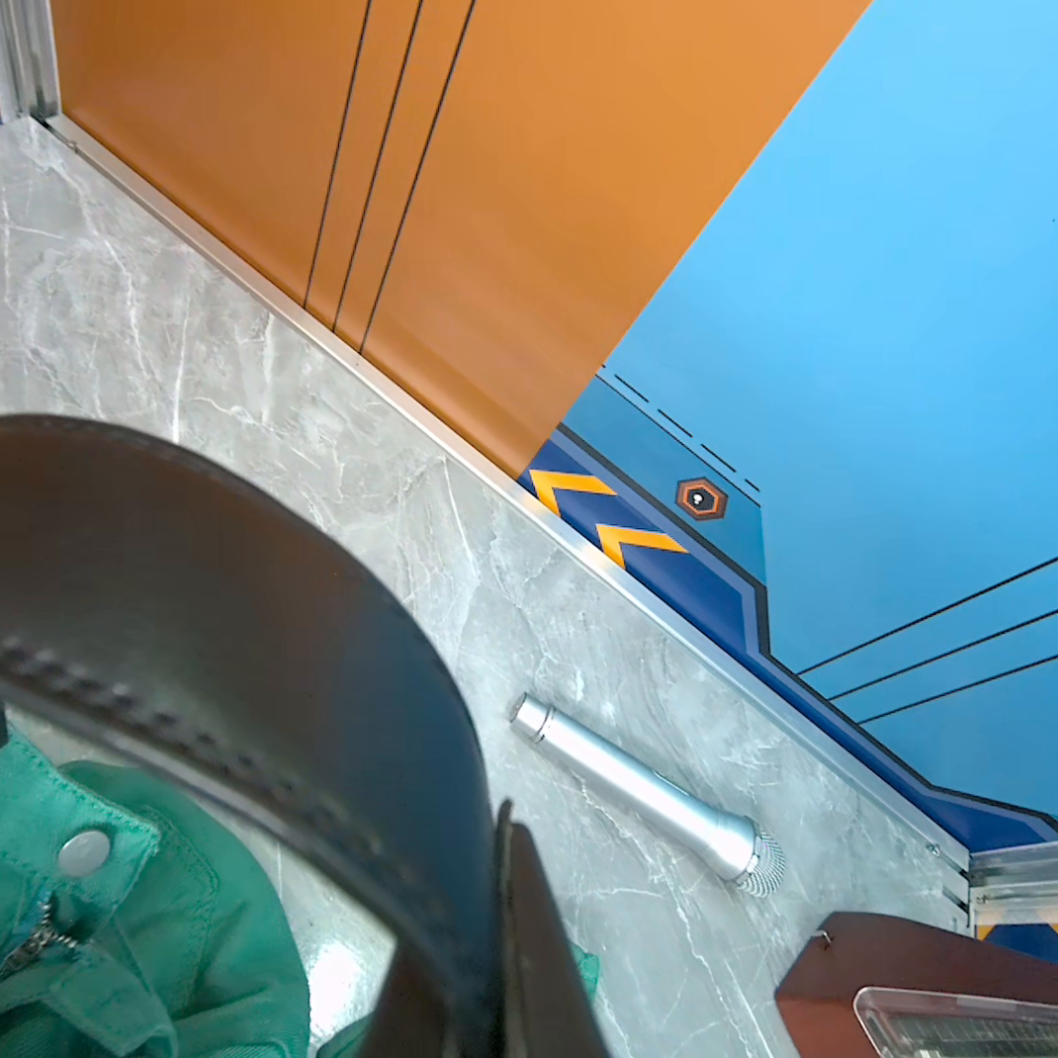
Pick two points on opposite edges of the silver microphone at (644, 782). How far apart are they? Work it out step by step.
True size ≈ 24.7 cm
Edge pixels: (525, 697), (782, 881)
Size in pixels = √((782 − 525)² + (881 − 697)²) = 316 px
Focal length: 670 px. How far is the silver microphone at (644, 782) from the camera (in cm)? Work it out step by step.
Distance = focal length × true size ÷ size in pixels = 670 × 24.7 ÷ 316 = 52.4 cm
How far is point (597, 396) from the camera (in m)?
0.57
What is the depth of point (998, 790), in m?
0.61
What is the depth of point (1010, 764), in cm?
58.4
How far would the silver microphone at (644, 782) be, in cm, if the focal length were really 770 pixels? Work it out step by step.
Distance = focal length × true size ÷ size in pixels = 770 × 24.7 ÷ 316 = 60.2 cm
